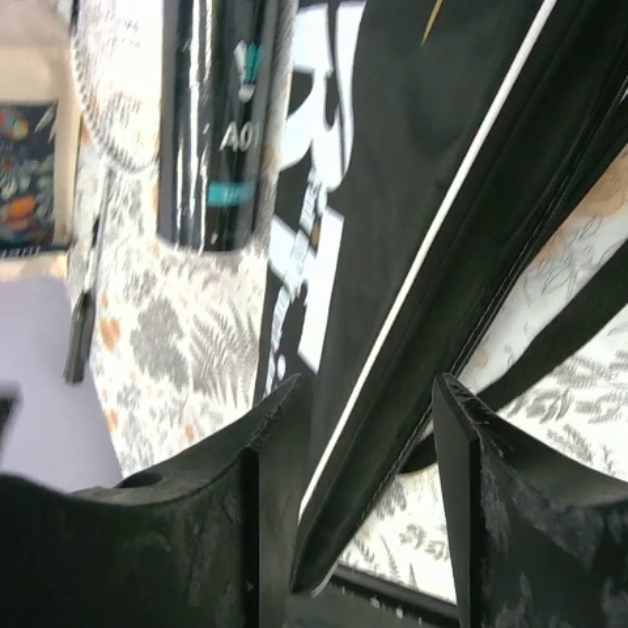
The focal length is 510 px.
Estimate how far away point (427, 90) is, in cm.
18.5
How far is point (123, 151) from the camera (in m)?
0.512
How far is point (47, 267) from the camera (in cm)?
70.4
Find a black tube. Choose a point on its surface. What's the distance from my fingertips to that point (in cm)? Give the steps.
Where the fingertips would meet: at (368, 386), depth ≈ 14.9 cm
Black tube: at (219, 42), depth ≈ 28.8 cm
Ahead = object depth - fingertip depth = 28.8 - 14.9 = 13.9 cm
Right of the fingertips ≈ -8.6 cm
Down from the fingertips ≈ -17.7 cm
Total distance = sqrt(ahead^2 + right^2 + down^2) = sqrt(13.9^2 + (-8.6)^2 + (-17.7)^2) = 24.1 cm
